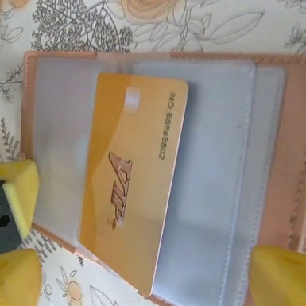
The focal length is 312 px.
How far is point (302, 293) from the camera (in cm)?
6.4
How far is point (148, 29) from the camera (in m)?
0.139
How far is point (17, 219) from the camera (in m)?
0.150
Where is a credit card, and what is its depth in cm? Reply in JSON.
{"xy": [131, 184], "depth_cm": 13.0}
